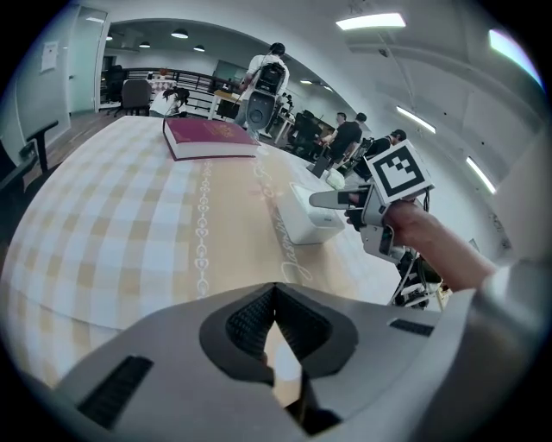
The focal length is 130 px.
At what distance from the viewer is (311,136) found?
8.736ft

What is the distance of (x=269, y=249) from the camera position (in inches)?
8.99

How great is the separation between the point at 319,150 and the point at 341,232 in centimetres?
332.3

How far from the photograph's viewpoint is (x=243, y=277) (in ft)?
0.578

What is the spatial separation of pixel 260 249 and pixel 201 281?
10.5 cm

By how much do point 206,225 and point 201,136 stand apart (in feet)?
0.790

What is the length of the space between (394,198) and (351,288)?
237mm

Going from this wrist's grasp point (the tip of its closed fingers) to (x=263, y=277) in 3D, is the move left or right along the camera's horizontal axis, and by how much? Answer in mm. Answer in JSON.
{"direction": "left", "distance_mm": 27}

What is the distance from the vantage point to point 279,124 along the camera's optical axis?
10.539 ft

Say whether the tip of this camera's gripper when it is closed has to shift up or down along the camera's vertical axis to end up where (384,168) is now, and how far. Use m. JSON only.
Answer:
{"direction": "up", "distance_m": 0.119}

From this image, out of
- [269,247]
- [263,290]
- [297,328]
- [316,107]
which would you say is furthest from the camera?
[316,107]

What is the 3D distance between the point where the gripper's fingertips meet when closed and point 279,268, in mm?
108

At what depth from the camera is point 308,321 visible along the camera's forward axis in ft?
0.215

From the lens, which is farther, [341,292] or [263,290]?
[341,292]

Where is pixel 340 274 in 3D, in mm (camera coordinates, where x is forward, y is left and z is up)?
(275, -152, -127)

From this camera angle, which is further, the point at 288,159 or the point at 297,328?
the point at 288,159

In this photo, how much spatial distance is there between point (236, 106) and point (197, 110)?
3.277ft

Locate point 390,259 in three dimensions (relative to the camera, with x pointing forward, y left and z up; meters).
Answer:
(0.148, -0.166, -0.057)

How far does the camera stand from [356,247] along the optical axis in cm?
39.0

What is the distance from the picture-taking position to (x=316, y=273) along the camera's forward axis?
245 millimetres

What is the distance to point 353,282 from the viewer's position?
27.8cm

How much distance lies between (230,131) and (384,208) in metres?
0.452

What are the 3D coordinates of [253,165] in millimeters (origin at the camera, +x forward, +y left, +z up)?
(395, 72, 176)

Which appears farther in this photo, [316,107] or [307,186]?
[316,107]

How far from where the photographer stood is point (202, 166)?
279mm

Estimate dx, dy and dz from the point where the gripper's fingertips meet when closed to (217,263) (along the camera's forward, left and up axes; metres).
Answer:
(0.060, 0.090, -0.008)

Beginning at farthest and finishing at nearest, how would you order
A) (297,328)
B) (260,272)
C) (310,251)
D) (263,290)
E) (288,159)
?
(288,159) > (310,251) > (260,272) > (263,290) > (297,328)
